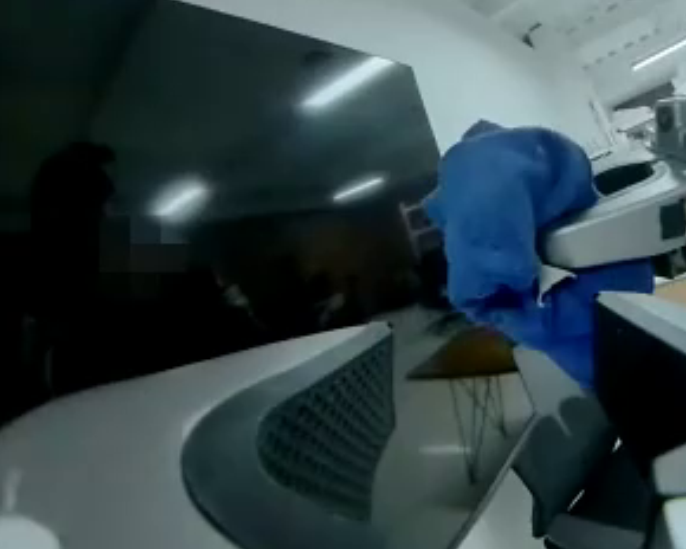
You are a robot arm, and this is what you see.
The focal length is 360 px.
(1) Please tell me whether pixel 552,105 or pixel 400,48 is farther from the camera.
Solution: pixel 552,105
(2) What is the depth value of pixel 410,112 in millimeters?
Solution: 568 mm
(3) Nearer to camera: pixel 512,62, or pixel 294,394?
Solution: pixel 294,394
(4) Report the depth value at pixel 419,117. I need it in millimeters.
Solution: 580 mm
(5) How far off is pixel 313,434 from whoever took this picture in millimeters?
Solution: 97 mm
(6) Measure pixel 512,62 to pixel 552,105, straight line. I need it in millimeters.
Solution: 656 mm
